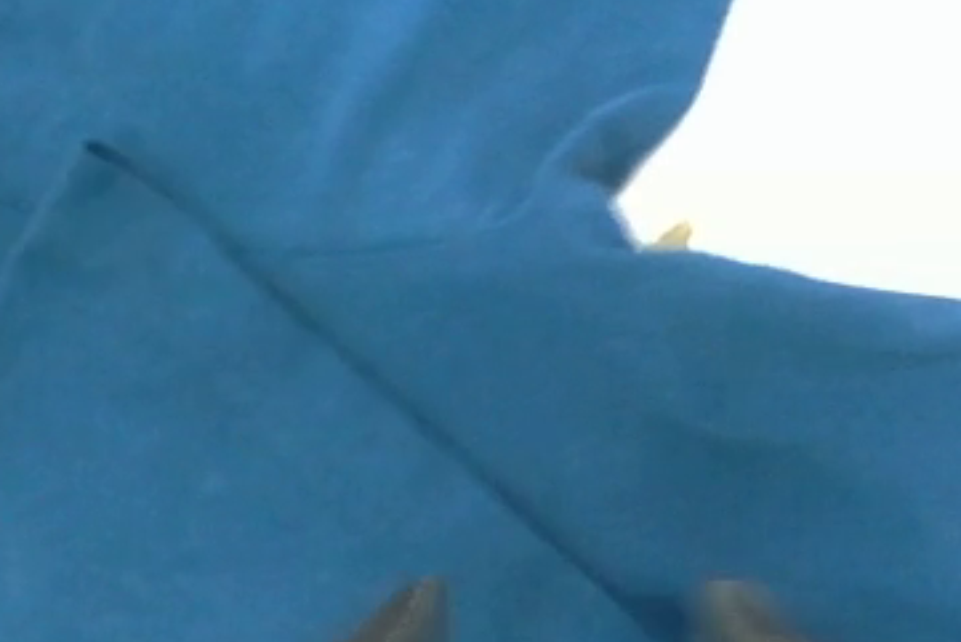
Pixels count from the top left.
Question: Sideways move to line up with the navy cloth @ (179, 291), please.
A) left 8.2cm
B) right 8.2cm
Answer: A) left 8.2cm

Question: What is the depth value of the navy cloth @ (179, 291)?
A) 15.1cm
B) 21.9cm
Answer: B) 21.9cm

